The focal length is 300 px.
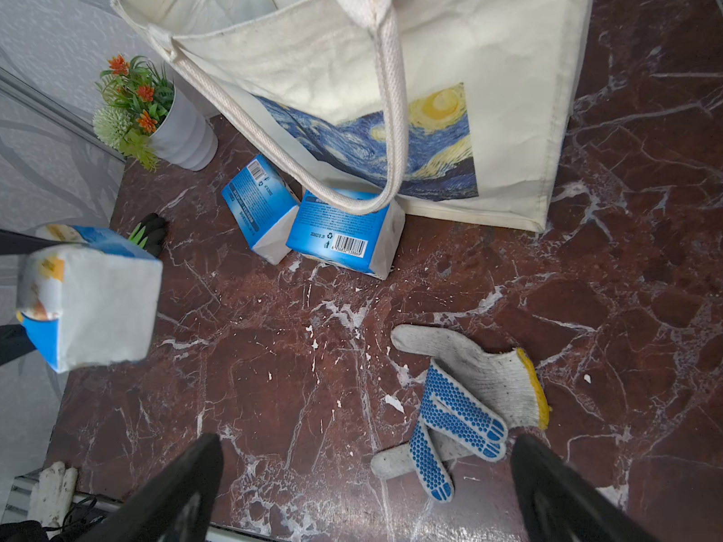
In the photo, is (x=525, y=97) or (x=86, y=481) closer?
(x=525, y=97)

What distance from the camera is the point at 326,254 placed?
382 mm

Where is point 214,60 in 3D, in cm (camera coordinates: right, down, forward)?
(-9.9, -13.2, 20.7)

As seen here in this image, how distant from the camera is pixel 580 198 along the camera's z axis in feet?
1.147

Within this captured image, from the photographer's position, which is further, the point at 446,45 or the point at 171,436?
the point at 171,436

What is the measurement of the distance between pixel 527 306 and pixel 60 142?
1.034 meters

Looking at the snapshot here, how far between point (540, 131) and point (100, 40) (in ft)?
2.563

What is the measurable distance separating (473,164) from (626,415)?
263 millimetres

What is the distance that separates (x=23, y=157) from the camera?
2.195ft

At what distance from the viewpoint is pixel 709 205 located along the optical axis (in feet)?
0.990

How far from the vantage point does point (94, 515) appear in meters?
0.493

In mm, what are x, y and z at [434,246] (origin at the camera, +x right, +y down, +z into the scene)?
(97, -30, 403)

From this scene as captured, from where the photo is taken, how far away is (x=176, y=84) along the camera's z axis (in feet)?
2.169

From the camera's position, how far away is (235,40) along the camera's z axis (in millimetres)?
181

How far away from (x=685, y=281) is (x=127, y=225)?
95.2 cm

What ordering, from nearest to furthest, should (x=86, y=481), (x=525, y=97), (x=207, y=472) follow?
1. (x=207, y=472)
2. (x=525, y=97)
3. (x=86, y=481)

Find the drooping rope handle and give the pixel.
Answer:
[398,140]

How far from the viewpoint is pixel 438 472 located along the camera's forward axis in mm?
318
